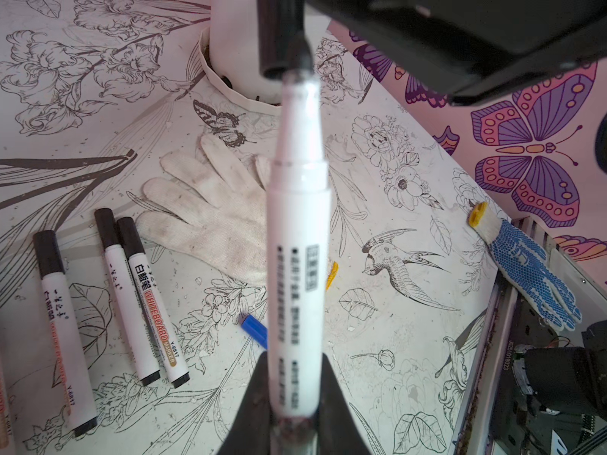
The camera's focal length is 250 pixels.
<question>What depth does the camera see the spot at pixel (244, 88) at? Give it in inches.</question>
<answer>about 12.9 in</answer>
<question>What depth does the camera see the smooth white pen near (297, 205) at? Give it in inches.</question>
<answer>about 1.9 in</answer>
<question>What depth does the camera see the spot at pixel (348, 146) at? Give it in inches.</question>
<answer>about 15.5 in</answer>
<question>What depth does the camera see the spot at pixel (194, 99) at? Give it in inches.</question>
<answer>about 12.2 in</answer>
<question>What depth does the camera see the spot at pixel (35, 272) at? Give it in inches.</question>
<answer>about 7.4 in</answer>
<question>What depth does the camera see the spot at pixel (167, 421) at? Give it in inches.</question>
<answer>about 7.4 in</answer>
